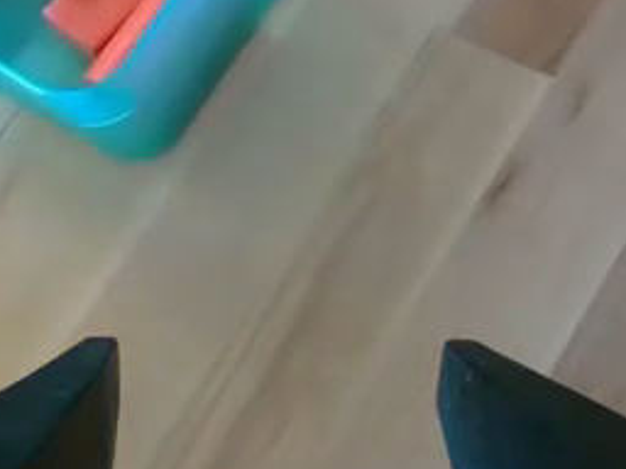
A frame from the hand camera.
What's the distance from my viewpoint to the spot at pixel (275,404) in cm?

Maybe 24.5 cm.

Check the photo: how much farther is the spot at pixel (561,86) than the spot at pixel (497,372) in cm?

Something like 17.6 cm.

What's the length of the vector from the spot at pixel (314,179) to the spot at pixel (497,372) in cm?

Best guess: 17.8 cm.

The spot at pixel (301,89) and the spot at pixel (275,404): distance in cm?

Approximately 11.0 cm.

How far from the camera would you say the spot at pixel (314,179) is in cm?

Around 26.9 cm.

